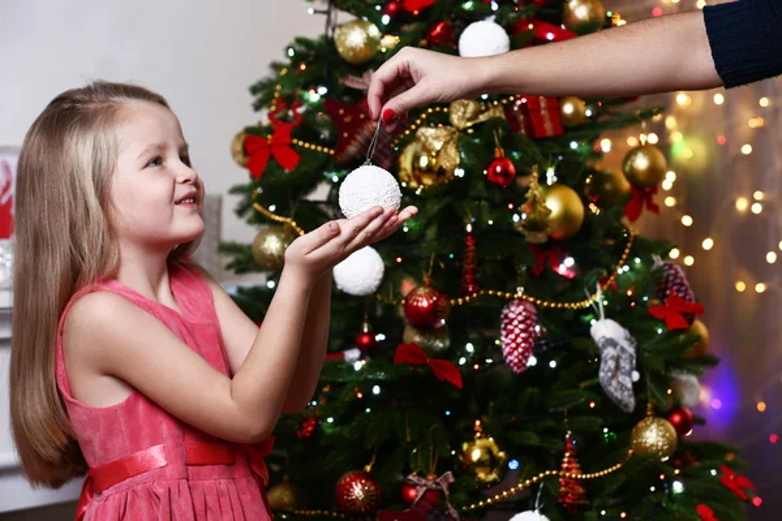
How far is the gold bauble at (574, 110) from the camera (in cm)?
216.6
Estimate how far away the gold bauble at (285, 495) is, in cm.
223.6
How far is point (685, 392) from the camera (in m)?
2.322
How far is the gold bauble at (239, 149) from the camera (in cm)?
236.5
